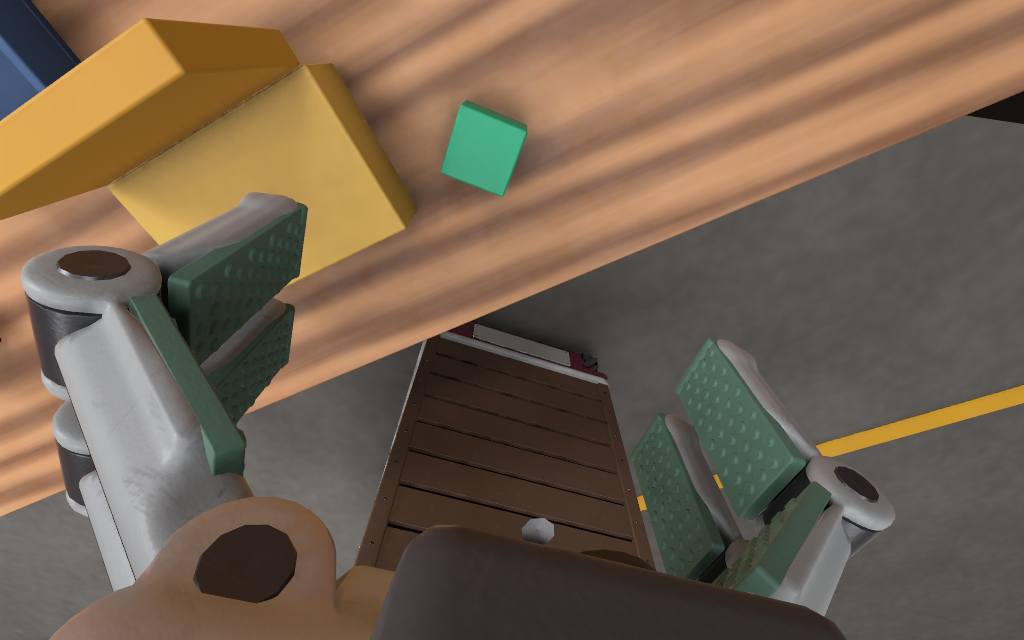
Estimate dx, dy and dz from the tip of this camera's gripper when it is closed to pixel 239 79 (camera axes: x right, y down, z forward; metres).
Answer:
(-0.139, -0.136, 0.110)

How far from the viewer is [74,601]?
7.019 ft

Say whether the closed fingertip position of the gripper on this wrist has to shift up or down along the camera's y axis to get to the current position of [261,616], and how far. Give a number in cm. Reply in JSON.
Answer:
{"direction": "down", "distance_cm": 1.7}

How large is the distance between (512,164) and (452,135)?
0.05 metres

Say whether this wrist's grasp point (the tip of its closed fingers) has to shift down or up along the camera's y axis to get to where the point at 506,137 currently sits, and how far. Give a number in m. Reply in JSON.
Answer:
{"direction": "up", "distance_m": 0.137}

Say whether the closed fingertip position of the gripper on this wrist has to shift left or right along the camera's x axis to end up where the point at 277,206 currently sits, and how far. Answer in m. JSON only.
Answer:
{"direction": "left", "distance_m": 0.048}

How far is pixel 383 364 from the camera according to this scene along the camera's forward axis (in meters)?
1.43

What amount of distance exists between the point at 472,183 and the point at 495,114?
51 mm

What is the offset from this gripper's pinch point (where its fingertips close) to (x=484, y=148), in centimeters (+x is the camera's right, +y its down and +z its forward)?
(-1.4, -13.0, 19.4)

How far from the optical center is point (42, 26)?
320 millimetres

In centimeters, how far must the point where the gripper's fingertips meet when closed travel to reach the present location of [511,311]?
119.5

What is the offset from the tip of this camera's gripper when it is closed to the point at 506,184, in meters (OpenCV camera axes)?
(0.001, -0.108, 0.207)

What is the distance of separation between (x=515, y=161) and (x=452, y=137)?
4.7cm

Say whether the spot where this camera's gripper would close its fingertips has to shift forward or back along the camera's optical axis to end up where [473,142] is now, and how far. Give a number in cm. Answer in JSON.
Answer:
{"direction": "forward", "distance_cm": 19.2}

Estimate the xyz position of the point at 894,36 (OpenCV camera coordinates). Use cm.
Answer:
(26.5, -19.7, 32.2)

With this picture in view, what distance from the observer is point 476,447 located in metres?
0.91

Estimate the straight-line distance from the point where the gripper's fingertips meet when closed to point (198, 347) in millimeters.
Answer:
73

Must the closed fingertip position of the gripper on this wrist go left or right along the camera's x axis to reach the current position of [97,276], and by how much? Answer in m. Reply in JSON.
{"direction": "left", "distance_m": 0.055}

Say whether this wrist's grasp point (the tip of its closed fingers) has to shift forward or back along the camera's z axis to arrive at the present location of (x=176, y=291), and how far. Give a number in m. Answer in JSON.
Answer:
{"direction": "back", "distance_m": 0.060}

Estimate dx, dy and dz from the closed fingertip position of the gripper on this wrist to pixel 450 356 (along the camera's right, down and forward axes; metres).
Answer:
(-0.145, 0.081, 0.996)
